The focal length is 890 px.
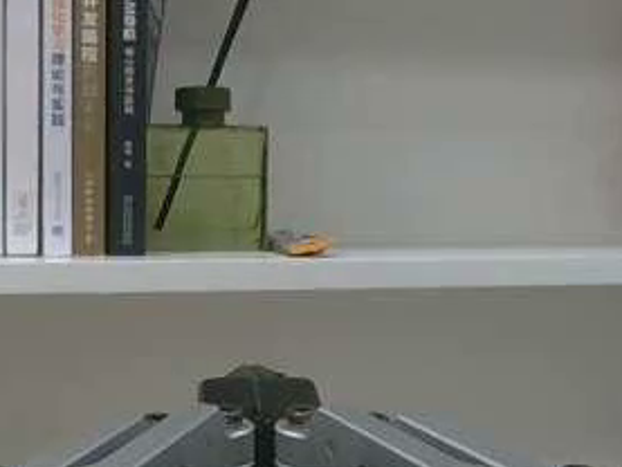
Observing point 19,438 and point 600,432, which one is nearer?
point 19,438

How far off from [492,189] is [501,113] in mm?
71

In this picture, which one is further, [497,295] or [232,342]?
[497,295]

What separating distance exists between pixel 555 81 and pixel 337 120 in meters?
0.218

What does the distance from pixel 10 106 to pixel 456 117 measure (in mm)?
435

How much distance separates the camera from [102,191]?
53.8 centimetres

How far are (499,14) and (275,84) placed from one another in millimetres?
226

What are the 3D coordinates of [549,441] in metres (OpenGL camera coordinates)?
(0.217, -0.191, -0.856)

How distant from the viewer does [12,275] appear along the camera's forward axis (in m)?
0.475

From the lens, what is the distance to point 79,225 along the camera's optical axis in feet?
1.755

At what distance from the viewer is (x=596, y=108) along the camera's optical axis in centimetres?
86.5

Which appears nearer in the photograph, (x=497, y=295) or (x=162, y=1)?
(x=162, y=1)

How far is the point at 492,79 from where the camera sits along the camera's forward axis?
83.1cm

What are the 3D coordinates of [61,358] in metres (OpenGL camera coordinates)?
(-0.206, -0.103, -0.718)

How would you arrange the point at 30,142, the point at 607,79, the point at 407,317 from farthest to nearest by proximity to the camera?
the point at 607,79
the point at 407,317
the point at 30,142

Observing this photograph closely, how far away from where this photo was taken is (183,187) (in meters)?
0.620

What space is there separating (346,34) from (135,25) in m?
0.284

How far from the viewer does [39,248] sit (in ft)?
1.742

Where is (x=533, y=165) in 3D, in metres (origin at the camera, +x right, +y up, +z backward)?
(0.204, 0.064, -0.846)

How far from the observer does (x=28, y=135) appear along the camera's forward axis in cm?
52.5

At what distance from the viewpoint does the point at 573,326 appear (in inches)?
33.97

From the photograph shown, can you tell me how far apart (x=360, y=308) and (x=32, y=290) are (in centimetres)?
37.3

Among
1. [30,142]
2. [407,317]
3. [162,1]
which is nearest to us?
[30,142]
